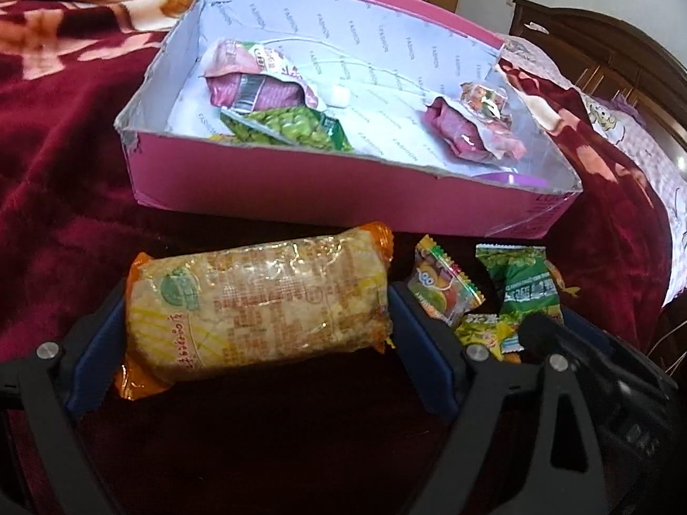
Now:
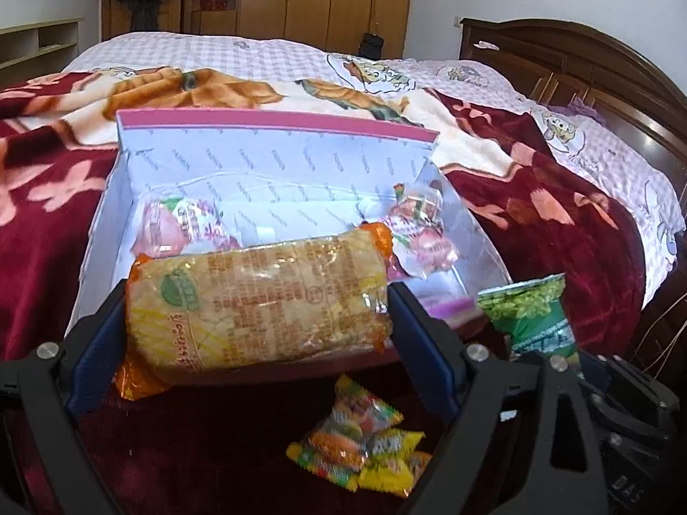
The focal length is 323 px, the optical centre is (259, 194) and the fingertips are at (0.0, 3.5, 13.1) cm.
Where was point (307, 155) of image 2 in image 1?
[382, 33]
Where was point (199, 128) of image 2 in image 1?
out of view
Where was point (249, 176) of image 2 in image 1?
[322, 45]
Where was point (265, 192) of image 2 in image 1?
[336, 66]
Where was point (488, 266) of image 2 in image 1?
[553, 166]
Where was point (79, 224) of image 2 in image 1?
[137, 67]
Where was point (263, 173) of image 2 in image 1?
[337, 45]
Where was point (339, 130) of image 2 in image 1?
[416, 13]
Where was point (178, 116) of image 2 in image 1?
out of view
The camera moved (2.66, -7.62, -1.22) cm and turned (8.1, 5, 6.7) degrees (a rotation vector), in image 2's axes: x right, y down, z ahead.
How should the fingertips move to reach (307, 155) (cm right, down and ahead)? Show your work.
In image 1: (382, 33)
Lens distortion: too large to triangulate
Depth ≈ 26.6 cm
Right of the camera = (x - centre x) · depth / focal length = (307 - 259) · 26.6 / 323 = 4.0 cm
Down from the camera = (y - centre y) · depth / focal length = (155 - 194) · 26.6 / 323 = -3.2 cm
From the fingertips = (right, down, depth) - fingertips = (4.0, -3.2, 26.6) - (0.0, 3.5, 13.1) = (4.0, -6.7, 13.5) cm
Between the fingers? no
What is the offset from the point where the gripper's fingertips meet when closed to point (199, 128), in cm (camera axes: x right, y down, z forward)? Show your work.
In image 1: out of view, so can't triangulate
Depth ≈ 23.7 cm
Right of the camera ≈ -4.6 cm
Down from the camera ≈ -5.0 cm
From the fingertips = (right, down, depth) - fingertips = (-4.6, -5.0, 23.7) - (0.0, 3.5, 13.1) = (-4.6, -8.5, 10.6) cm
Between the fingers? no
